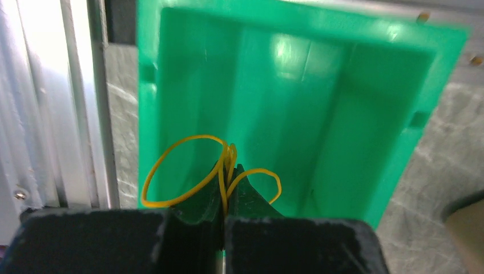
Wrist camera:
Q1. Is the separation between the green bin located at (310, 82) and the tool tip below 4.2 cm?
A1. no

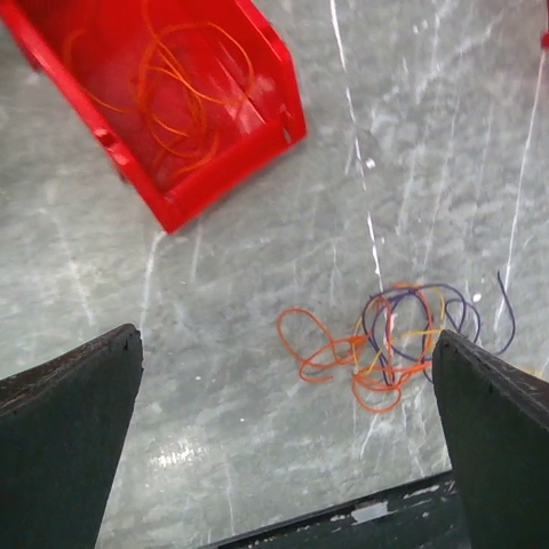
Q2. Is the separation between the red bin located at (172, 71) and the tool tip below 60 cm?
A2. yes

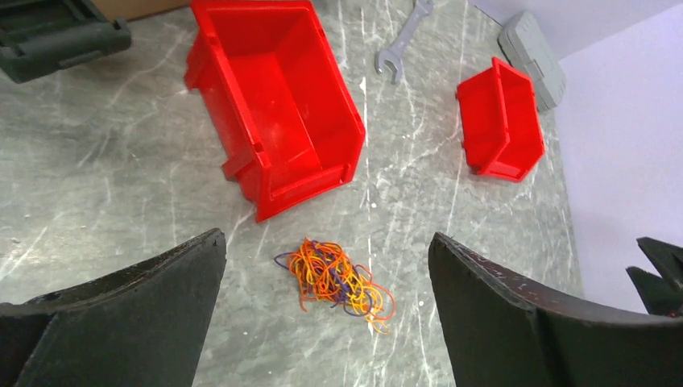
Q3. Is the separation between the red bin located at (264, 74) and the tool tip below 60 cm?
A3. yes

